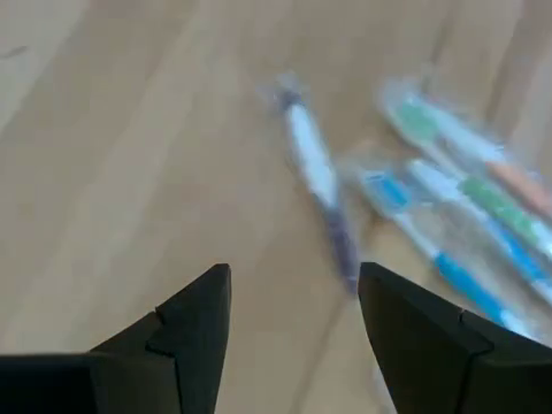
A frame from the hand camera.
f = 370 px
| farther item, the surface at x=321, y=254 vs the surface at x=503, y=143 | the surface at x=503, y=143 |
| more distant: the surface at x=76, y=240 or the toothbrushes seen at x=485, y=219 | the toothbrushes seen at x=485, y=219 |
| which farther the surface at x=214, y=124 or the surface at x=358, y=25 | the surface at x=358, y=25 |
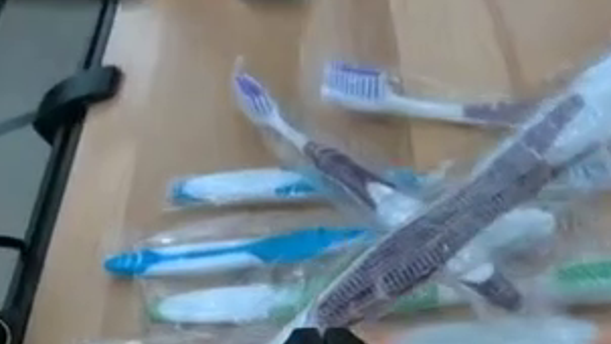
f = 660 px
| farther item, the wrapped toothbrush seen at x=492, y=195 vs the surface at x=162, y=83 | the surface at x=162, y=83 |
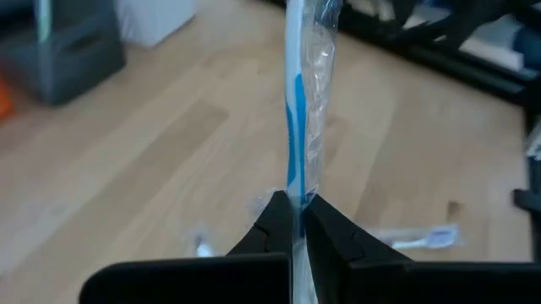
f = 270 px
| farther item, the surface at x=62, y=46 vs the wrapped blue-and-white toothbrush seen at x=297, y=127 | the surface at x=62, y=46 |
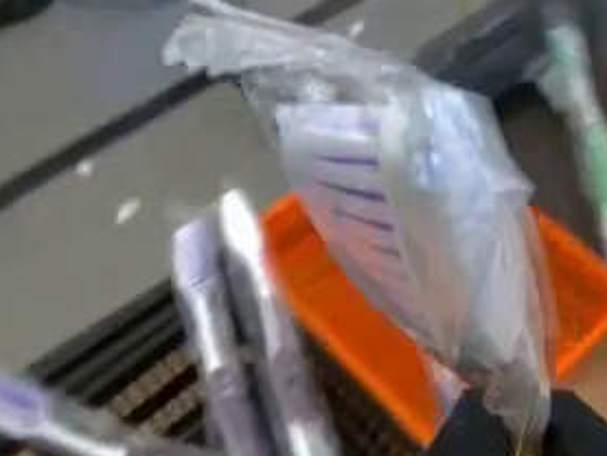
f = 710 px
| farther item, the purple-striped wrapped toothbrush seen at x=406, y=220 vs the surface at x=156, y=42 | the surface at x=156, y=42 |
